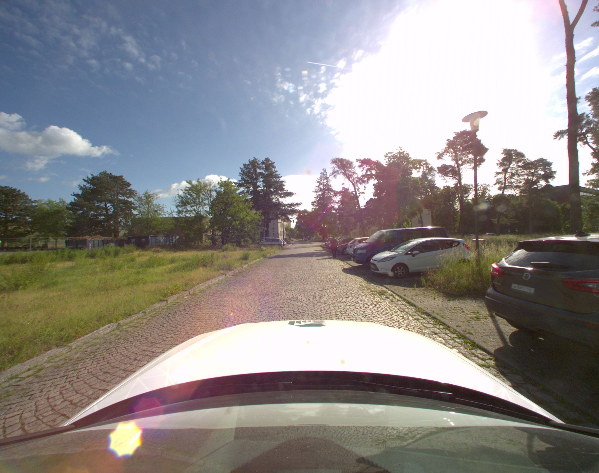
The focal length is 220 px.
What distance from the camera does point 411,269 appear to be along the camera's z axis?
856 cm

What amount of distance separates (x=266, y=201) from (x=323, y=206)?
27.3m

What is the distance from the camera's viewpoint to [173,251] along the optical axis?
25.3 metres

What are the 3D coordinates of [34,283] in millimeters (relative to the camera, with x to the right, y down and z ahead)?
(-9027, 1613, 7511)

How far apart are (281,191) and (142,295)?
1996 inches

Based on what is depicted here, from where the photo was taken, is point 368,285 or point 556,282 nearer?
point 556,282

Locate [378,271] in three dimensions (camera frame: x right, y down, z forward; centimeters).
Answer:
(296, 141, 881)

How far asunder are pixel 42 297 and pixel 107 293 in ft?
4.75

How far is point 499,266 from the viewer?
3.34m

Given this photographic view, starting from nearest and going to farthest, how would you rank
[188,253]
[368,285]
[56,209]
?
1. [368,285]
2. [188,253]
3. [56,209]

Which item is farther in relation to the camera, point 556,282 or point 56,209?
point 56,209

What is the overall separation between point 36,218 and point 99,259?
65.8 m

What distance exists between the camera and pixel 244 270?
37.9 ft

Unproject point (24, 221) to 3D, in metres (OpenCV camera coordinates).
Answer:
(-72.74, -3.46, 58.37)

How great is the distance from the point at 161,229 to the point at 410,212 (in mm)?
60167

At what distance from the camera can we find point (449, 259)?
7273 millimetres

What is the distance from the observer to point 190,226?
1190 inches

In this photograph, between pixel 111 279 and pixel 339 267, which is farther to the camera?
pixel 339 267

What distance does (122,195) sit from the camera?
58.0m

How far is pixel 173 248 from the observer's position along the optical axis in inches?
1108

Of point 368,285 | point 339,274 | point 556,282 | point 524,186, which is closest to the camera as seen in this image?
point 556,282

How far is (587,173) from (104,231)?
445ft

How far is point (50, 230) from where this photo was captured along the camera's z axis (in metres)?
55.9
